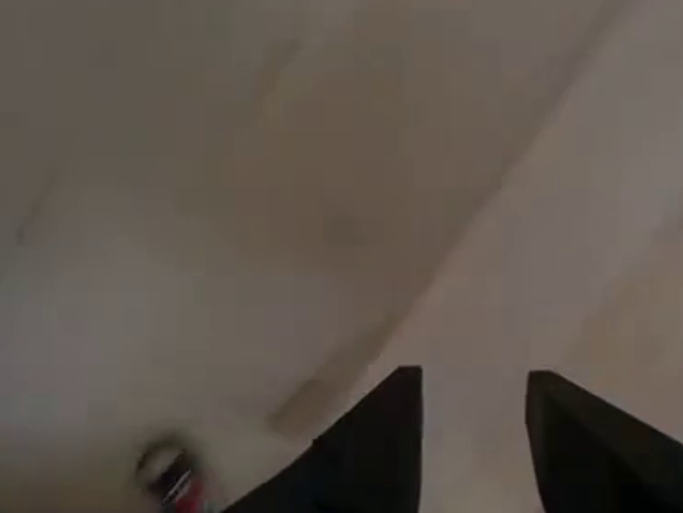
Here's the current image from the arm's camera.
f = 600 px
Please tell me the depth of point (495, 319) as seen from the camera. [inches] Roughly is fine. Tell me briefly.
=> Point (495, 319) lies at roughly 6 in from the camera.
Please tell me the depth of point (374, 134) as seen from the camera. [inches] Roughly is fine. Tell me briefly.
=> Point (374, 134) lies at roughly 5 in from the camera.
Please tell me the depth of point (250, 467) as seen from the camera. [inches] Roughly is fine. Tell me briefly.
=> Point (250, 467) lies at roughly 6 in from the camera.
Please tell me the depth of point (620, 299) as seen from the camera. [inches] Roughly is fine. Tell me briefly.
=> Point (620, 299) lies at roughly 6 in from the camera.
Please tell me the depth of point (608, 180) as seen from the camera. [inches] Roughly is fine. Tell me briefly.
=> Point (608, 180) lies at roughly 5 in from the camera.
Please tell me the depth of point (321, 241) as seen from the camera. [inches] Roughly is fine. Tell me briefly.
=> Point (321, 241) lies at roughly 5 in from the camera.
